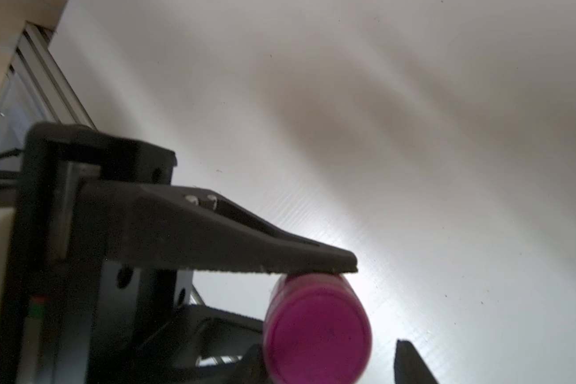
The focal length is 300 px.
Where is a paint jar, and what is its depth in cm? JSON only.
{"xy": [318, 336], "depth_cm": 9.1}
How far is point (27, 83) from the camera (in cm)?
42.3
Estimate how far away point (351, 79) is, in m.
0.23
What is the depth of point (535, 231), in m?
0.19
